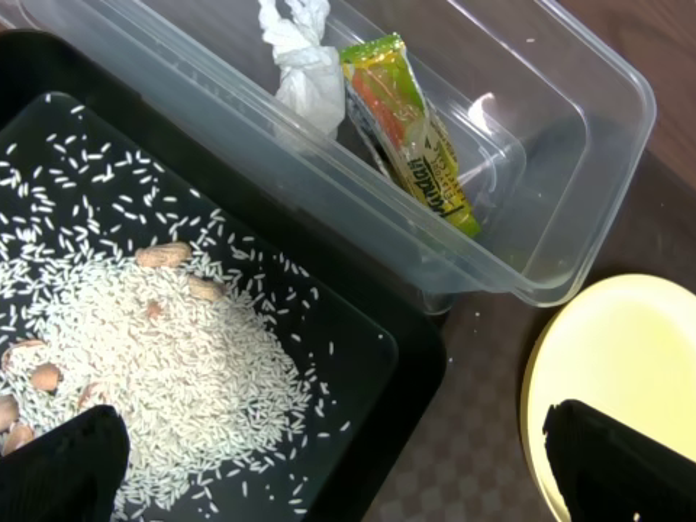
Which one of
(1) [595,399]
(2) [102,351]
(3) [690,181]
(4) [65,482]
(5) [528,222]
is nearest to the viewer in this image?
(4) [65,482]

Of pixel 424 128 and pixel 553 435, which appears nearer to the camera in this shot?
pixel 553 435

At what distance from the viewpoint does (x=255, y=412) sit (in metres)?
0.25

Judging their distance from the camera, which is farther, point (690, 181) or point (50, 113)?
point (690, 181)

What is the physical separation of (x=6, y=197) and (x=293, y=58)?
6.47 inches

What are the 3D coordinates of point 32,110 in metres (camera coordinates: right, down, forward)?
(-0.165, -0.079, 0.239)

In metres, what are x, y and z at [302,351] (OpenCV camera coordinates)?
(-0.026, 0.051, 0.262)

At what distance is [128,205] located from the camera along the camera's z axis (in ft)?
0.81

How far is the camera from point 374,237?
24.1 cm

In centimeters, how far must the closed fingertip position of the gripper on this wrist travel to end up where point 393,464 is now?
16.6

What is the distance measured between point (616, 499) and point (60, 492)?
8.6cm

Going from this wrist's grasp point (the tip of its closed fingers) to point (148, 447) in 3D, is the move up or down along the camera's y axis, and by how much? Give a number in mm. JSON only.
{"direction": "down", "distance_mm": 59}

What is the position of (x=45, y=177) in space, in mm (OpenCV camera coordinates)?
(-156, -43, 236)

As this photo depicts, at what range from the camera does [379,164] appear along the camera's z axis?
0.925ft

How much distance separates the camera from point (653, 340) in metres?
0.33

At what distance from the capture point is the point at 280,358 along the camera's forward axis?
25.7 centimetres

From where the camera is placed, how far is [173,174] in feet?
0.84

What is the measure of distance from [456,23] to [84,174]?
215mm

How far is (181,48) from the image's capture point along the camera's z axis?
17.3 centimetres

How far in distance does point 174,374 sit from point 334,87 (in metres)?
0.17

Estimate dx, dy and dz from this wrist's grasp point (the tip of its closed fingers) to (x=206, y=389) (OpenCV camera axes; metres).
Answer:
(-0.070, 0.033, 0.148)

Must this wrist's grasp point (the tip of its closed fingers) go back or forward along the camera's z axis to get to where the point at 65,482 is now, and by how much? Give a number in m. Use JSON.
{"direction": "back", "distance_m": 0.019}

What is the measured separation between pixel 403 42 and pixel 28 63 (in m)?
0.21

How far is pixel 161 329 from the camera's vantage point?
0.24m

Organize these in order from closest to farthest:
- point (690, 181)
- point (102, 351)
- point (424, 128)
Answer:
point (102, 351)
point (424, 128)
point (690, 181)

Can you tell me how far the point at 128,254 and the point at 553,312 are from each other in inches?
10.38

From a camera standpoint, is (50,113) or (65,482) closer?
(65,482)
